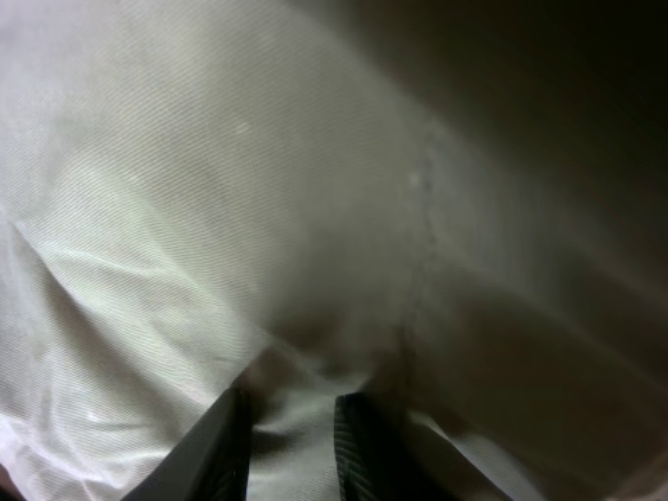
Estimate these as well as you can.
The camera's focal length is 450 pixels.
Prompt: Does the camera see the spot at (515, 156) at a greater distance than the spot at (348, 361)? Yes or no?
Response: no

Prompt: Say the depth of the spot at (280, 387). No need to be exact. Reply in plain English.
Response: About 10 cm.

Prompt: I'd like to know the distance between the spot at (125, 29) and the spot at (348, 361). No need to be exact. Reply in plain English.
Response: Roughly 8 cm.

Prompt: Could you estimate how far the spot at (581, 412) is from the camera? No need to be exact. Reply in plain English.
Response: Looks like 8 cm.

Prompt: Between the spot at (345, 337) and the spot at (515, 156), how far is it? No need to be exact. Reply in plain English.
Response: 4 cm

